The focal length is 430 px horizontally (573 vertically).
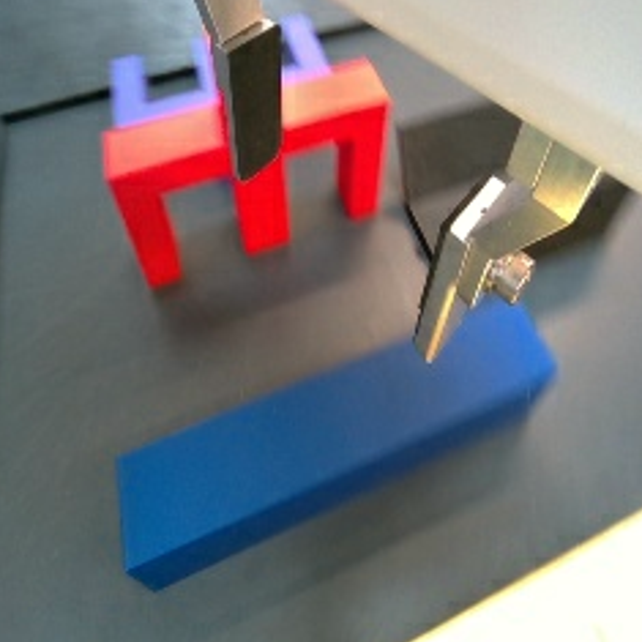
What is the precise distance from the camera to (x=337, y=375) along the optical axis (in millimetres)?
198

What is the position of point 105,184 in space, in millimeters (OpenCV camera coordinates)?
(-158, -75, 307)

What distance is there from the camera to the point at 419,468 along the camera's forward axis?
217mm

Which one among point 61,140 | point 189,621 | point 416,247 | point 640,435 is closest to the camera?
point 189,621

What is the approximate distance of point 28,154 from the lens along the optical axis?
32.2 centimetres

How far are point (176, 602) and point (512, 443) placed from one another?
174 mm

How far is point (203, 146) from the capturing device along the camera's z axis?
0.221 m

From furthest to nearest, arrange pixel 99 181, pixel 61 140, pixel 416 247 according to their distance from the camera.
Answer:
pixel 61 140, pixel 99 181, pixel 416 247

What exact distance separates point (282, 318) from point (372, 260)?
65mm

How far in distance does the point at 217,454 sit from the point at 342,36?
12.72 inches

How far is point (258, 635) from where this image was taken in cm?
18.4

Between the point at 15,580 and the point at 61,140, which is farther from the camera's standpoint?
the point at 61,140

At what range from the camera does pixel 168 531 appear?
0.551ft

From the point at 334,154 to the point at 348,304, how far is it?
10.5 cm

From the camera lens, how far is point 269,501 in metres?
0.174

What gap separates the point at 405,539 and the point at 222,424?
0.095 metres

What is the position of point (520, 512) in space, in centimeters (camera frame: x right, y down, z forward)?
(9.6, 6.9, 20.8)

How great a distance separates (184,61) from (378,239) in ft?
0.691

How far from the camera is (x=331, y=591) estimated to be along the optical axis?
0.192m

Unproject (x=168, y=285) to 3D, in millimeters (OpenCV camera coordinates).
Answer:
(-97, -17, 267)

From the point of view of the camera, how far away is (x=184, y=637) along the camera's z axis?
0.602 feet

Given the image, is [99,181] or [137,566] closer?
[137,566]

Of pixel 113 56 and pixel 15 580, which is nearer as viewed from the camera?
pixel 15 580
